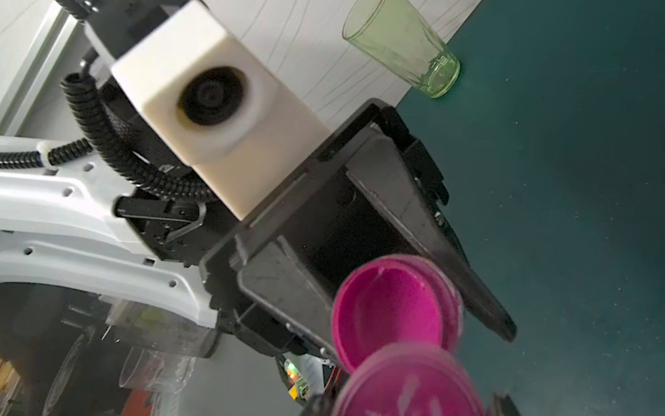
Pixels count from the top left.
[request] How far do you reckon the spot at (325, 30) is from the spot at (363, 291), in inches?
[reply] 23.0 in
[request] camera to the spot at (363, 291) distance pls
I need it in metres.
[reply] 0.123 m
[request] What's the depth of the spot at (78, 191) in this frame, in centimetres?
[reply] 34.8 cm
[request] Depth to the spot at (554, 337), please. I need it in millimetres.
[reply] 303 mm
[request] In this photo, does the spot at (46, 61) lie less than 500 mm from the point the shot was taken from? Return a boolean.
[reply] False
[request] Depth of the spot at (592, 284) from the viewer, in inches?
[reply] 11.6 in
